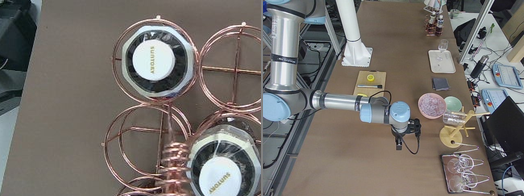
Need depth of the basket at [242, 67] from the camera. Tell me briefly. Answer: Close to 467 millimeters.
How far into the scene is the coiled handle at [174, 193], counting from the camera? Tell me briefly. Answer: 340 millimeters from the camera.
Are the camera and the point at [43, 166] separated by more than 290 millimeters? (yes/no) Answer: yes
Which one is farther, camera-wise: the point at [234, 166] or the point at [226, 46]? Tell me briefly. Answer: The point at [226, 46] is deeper.
